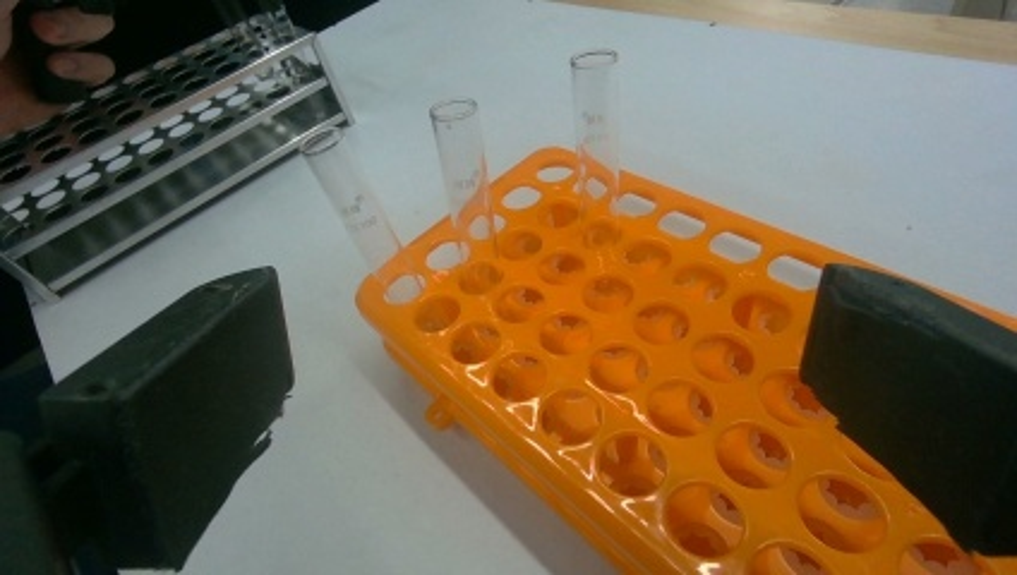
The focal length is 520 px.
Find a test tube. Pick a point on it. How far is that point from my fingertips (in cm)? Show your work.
Where the fingertips would meet: at (548, 317), depth ~ 11.2 cm
Test tube: at (454, 113), depth ~ 16.0 cm
Ahead = object depth - fingertip depth = 16.0 - 11.2 = 4.8 cm
Right of the fingertips ~ -2.5 cm
Down from the fingertips ~ -6.0 cm
Total distance = sqrt(ahead**2 + right**2 + down**2) = sqrt(4.8**2 + (-2.5)**2 + (-6.0)**2) = 8.1 cm
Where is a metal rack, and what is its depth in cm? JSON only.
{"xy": [188, 128], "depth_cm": 37.3}
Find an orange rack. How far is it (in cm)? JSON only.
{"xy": [608, 365], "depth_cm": 16.9}
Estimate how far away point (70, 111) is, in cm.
36.6
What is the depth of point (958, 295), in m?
0.209
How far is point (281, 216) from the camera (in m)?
0.351
